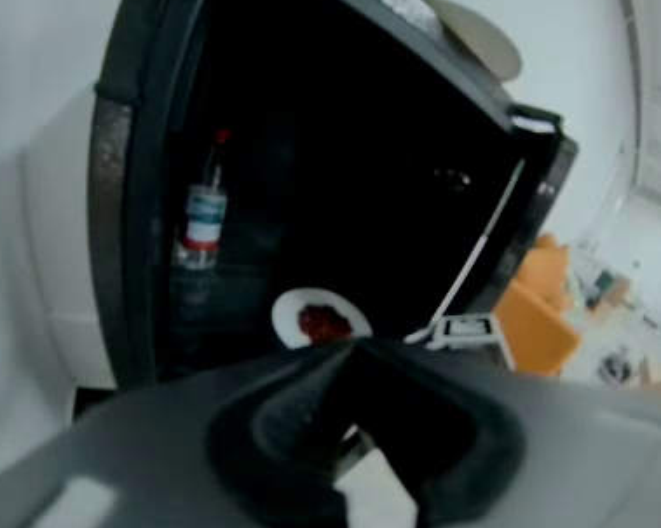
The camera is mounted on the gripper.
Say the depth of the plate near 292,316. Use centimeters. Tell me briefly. From the lens, the plate near 292,316 is about 39.4 centimeters away.
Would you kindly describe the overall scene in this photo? The camera looks into a dark, open compartment that holds a clear bottle with a red cap and a white plate with something dark red on it. Pale walls surround the compartment, and an orange object and some blurry clutter are visible to the right. Dark gripper parts fill the bottom of the view.
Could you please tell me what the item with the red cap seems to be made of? Clear plastic, it seems.
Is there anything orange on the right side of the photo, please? Yes, there is an orange object on the right side.
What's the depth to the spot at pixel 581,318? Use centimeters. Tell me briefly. The z-distance from the camera to the spot at pixel 581,318 is 154.4 centimeters.
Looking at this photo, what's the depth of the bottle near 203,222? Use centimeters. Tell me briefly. From the lens, the bottle near 203,222 is about 37.5 centimeters away.
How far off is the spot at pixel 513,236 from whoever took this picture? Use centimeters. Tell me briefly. The spot at pixel 513,236 lies at roughly 25.8 centimeters from the camera.
